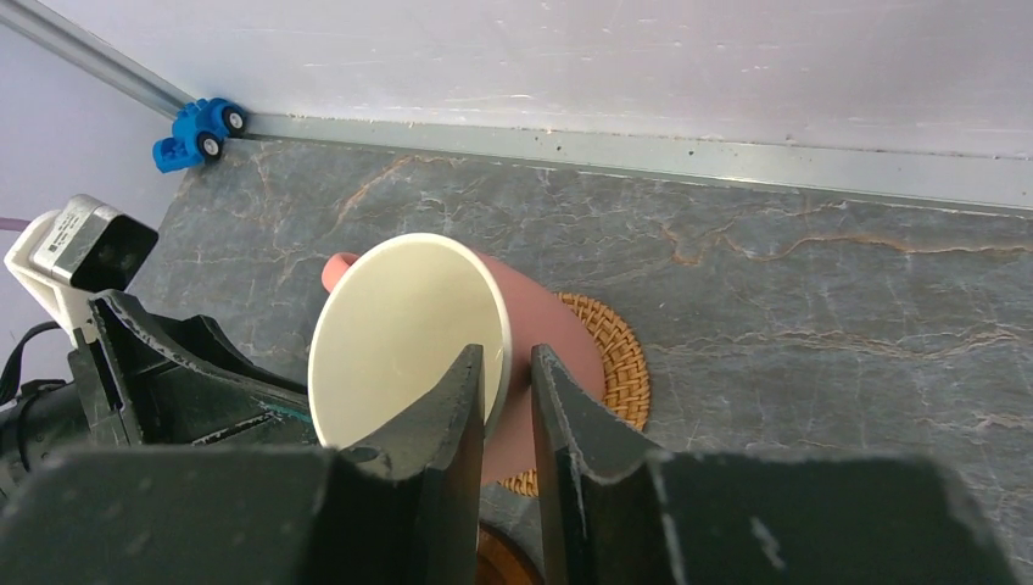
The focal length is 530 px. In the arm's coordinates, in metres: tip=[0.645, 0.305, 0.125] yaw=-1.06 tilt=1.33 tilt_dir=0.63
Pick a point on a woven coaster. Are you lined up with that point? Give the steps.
Woven coaster: at (625, 396)
Where the gripper would land if lowered vertically: (509, 354)
Gap right in the image ≈ 0.003 m
Gap up in the image ≈ 0.007 m (measured in the arm's xy plane; from this camera angle, the point appears below the landing spot)
Image right, in the arm's axes = (cos(yaw), sin(yaw)) = (cos(-1.06), sin(-1.06)) = (0.489, -0.872)
Image up, in the arm's axes = (-sin(yaw), cos(yaw)) = (0.872, 0.489)
Move = gap right · image right + gap up · image up = 0.003 · (0.489, -0.872) + 0.007 · (0.872, 0.489) = (0.008, 0.001) m
New position = tip + move = (0.645, 0.305) + (0.008, 0.001) = (0.653, 0.306) m
Distance to move = √(0.008² + 0.001²) = 0.008 m
Lined up (within 0.02 m)? 0.008 < 0.02, so yes
